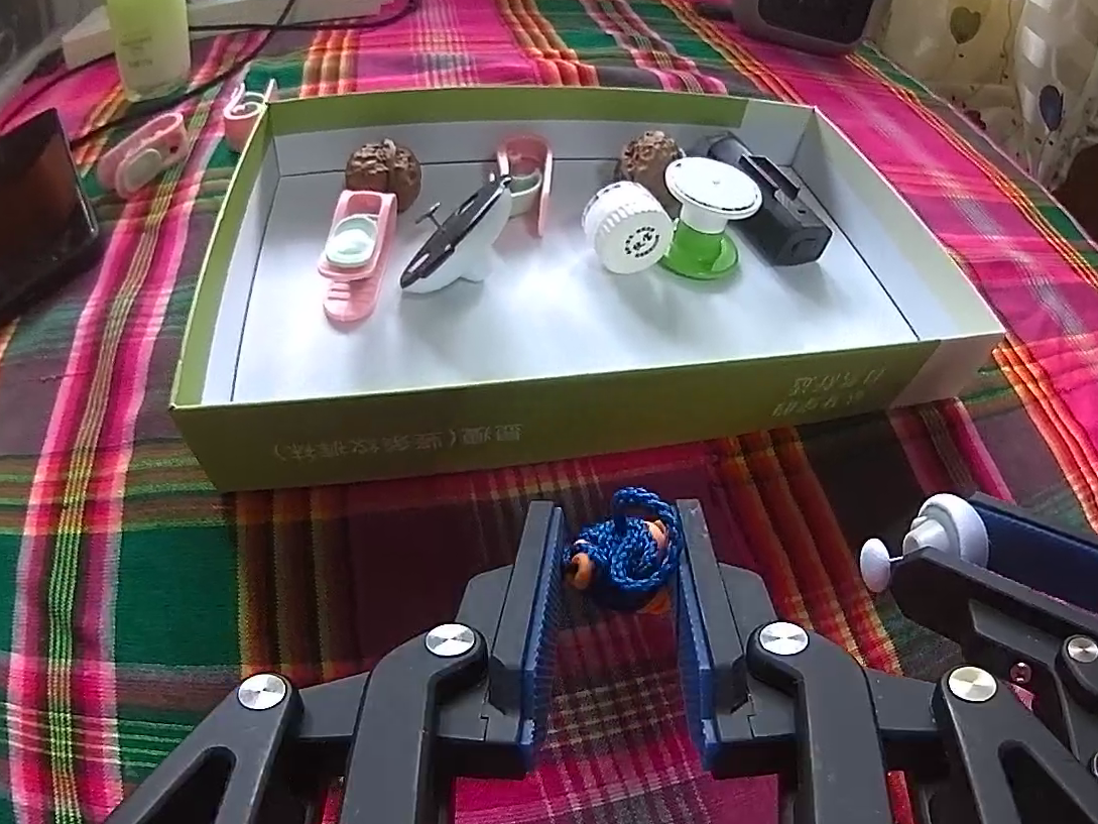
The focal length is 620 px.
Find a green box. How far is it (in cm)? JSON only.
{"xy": [559, 356], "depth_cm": 18.5}
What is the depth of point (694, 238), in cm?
21.1
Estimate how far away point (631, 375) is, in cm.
13.8
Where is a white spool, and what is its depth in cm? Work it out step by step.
Pixel: (625, 224)
Edge pixels: (602, 190), (652, 265)
Size in the image = √((652 - 602)² + (265 - 190)²) = 90 px
Physical size ≈ 3.1 cm
Depth = focal length · physical size / size in the image = 620 · 3.1 / 90 = 21.4 cm
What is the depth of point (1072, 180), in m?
0.821
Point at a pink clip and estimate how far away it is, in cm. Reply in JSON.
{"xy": [155, 147], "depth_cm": 20.7}
